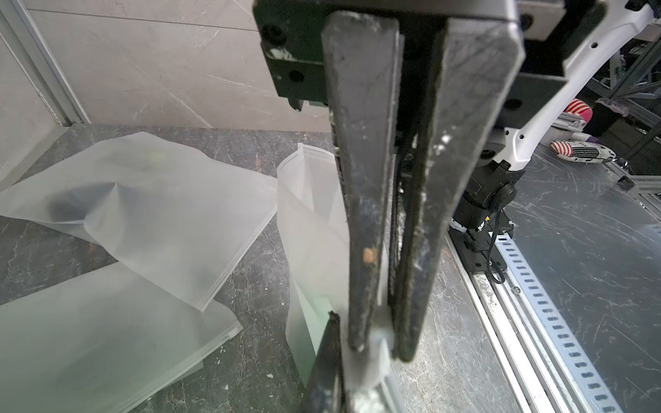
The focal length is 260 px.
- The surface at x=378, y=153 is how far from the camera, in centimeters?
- 6.0 centimeters
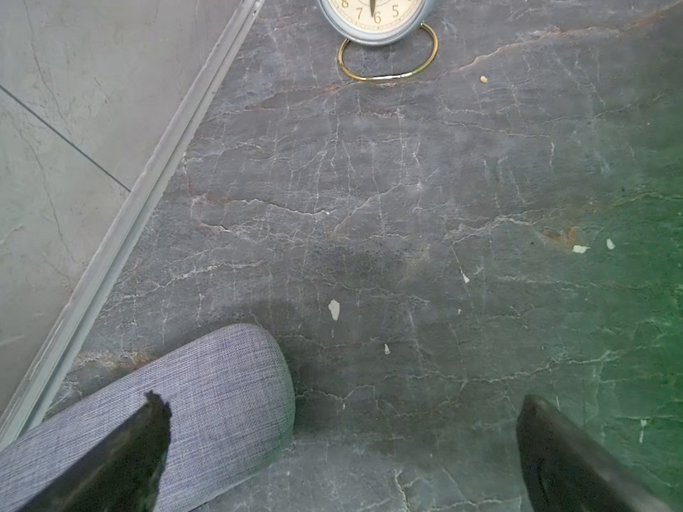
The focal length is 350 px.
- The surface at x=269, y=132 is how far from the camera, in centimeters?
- 25.9 centimeters
